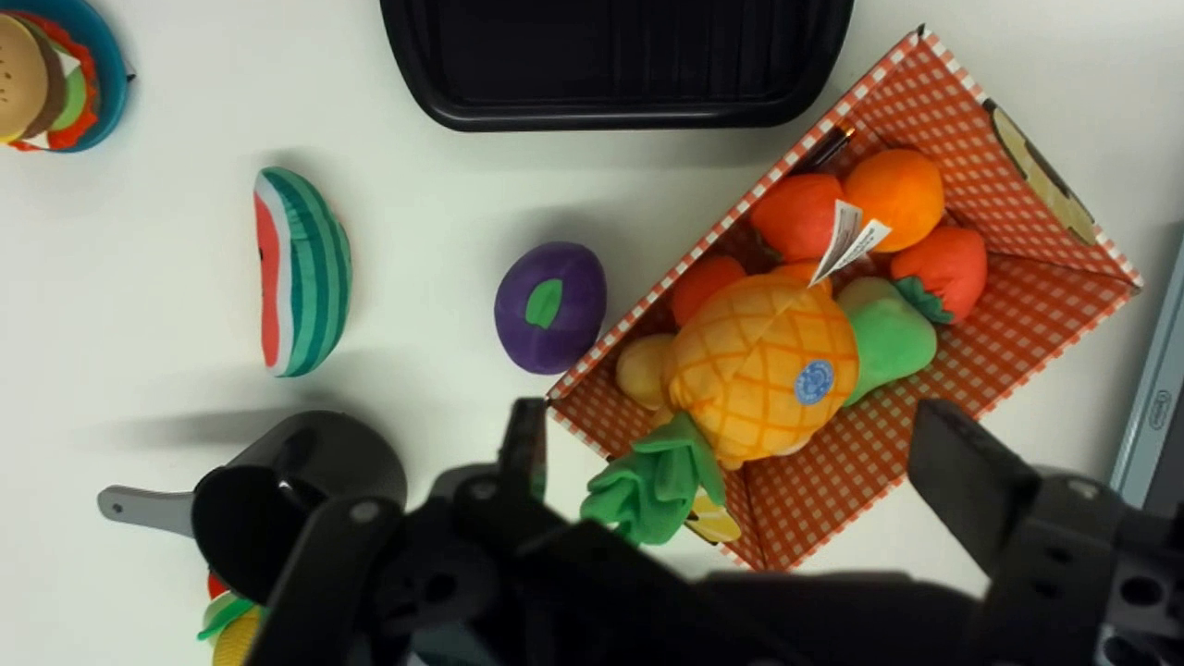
Input: On the image's horizontal axis, does the round orange plush fruit at (896, 200) fall left or right of the green-striped watermelon-slice toy at (309, 277)?
Output: right
Input: Considering only horizontal position, should the white tag be moved right or left to be centred in the frame?
Output: left
Input: The green plush toy at (892, 334) is the destination. Which way should the black ridged rectangular tray at (620, 115) be pushed: left or right?
Output: right
Input: Camera stays still; the round blue label moves. Right or left to be horizontally centred?
Output: left
Input: When the round blue label is moved to the round orange plush fruit at (896, 200), is the motion up or down in the image?
Output: up
Input: The green-striped watermelon-slice toy at (309, 277) stays where it is. Does the round purple toy at (563, 329) need to be moved left or right to reach it?
Output: left
